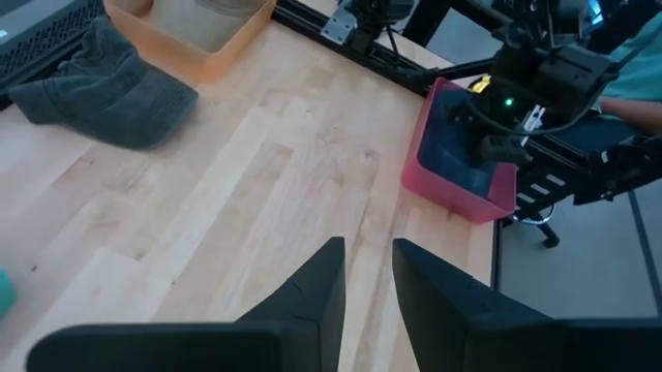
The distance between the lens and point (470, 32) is 102.8 cm.
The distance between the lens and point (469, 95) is 50.0 cm.
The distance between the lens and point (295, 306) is 6.3 cm.
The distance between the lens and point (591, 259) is 187.8 cm.
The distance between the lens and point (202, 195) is 45.2 cm.
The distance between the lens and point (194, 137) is 49.3 cm.
